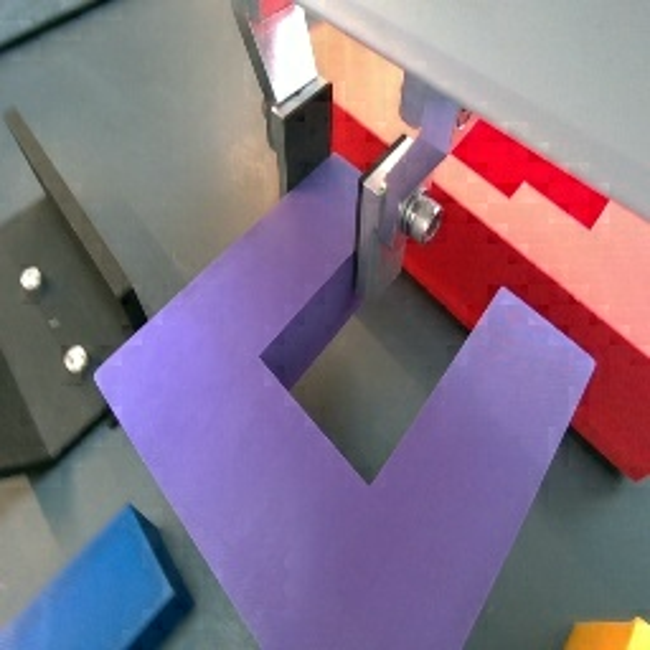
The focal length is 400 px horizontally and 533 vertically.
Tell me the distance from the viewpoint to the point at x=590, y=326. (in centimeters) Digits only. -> 15.2
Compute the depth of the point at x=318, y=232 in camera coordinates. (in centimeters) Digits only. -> 14.4
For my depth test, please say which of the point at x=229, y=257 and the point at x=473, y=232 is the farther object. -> point at x=473, y=232
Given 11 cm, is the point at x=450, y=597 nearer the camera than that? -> yep
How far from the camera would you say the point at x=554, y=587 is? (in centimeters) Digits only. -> 15.8
